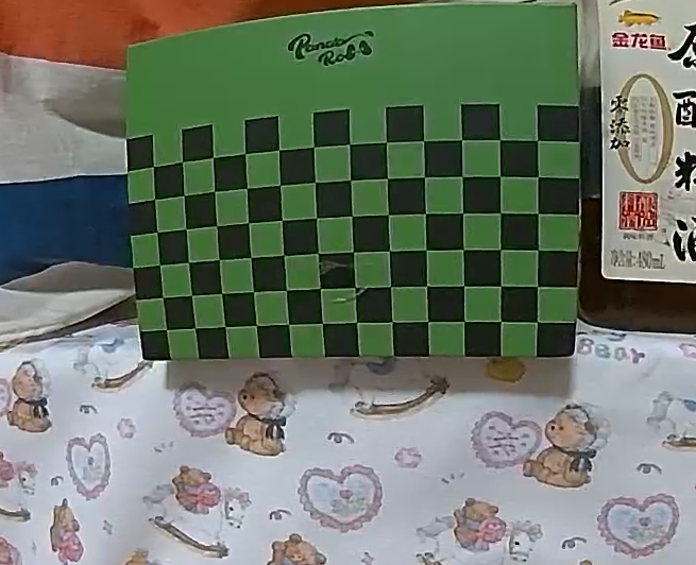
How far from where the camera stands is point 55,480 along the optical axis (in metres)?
0.31

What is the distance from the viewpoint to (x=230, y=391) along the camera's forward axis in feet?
0.91

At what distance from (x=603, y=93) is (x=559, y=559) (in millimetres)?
209

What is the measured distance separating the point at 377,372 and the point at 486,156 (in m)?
0.10

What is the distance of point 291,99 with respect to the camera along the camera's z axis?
236mm

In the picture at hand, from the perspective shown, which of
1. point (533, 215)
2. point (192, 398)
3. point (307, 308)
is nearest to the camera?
point (533, 215)

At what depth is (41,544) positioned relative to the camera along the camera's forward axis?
0.31 meters

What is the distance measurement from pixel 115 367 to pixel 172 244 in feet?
0.25

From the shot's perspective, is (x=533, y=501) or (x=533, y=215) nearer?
(x=533, y=215)

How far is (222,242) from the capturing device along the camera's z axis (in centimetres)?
24.9

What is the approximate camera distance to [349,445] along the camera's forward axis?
10.57 inches

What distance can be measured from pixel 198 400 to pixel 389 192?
12.5 cm

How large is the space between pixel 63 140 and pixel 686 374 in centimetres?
32.4

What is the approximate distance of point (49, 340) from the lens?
329 mm

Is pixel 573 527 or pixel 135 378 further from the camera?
pixel 135 378

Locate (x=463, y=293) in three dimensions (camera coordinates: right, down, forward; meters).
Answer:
(0.041, 0.004, 0.233)

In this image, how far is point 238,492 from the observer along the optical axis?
0.928ft

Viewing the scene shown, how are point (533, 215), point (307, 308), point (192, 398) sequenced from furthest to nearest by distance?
1. point (192, 398)
2. point (307, 308)
3. point (533, 215)

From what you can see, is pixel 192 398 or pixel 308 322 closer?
pixel 308 322

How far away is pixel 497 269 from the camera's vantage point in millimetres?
229

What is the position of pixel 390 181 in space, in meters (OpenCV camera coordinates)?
(0.014, -0.037, 0.232)

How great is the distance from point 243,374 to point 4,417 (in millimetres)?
146

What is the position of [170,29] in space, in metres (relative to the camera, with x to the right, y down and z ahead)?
(-0.096, -0.139, 0.324)
